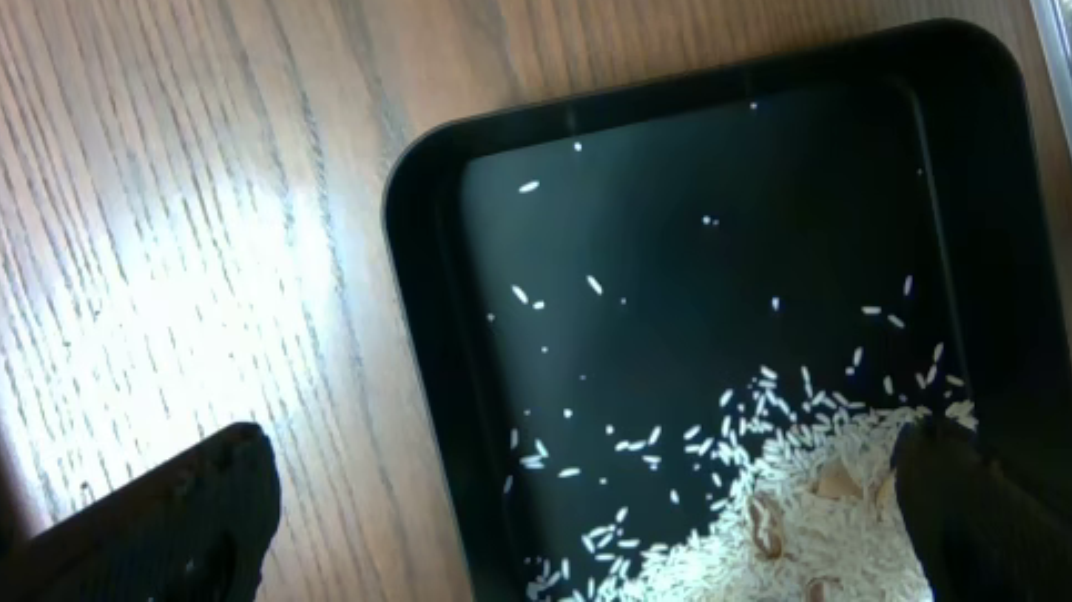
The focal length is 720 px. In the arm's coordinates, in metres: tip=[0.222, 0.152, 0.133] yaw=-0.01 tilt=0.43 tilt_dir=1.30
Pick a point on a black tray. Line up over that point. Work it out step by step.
Black tray: pixel (447, 249)
Spot straight below the gripper: (529, 288)
Gap right in the picture ≈ -0.026 m
Gap up in the picture ≈ 0.013 m
Picture right, in the arm's axes = (cos(yaw), sin(yaw)) = (cos(-0.01), sin(-0.01)) = (1.000, -0.010)
Picture up, in the arm's axes = (-sin(yaw), cos(yaw)) = (0.010, 1.000)
Move = gap right · picture right + gap up · picture up = -0.026 · (1.000, -0.010) + 0.013 · (0.010, 1.000) = (-0.026, 0.013) m
New position = tip + move = (0.222, 0.152) + (-0.026, 0.013) = (0.196, 0.165) m
Length of the move = √((-0.026)² + 0.013²) = 0.029 m
Lined up to begin with (within 0.02 m)? 0.029 ≥ 0.02, so no
